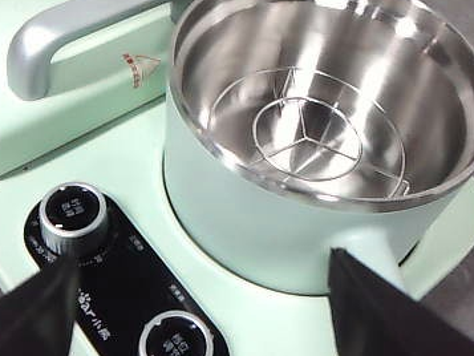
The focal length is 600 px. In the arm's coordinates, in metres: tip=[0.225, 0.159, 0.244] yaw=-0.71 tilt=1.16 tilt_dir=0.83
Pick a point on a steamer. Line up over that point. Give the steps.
Steamer: pixel (247, 234)
Where the gripper would land: below the image
Gap right in the image ≈ 0.028 m
Gap up in the image ≈ 0.093 m
Image right, in the arm's axes = (cos(yaw), sin(yaw)) = (cos(-0.71), sin(-0.71)) = (0.758, -0.652)
Image up, in the arm's axes = (-sin(yaw), cos(yaw)) = (0.652, 0.758)
Move = gap right * image right + gap up * image up = 0.028 * (0.758, -0.652) + 0.093 * (0.652, 0.758) = (0.082, 0.052) m
Goal = tip + move = (0.225, 0.159) + (0.082, 0.052) = (0.307, 0.211) m
Distance to move = sqrt(0.082^2 + 0.052^2) = 0.097 m
Lined up before moving (within 0.02 m)? 0.097 >= 0.02, so no
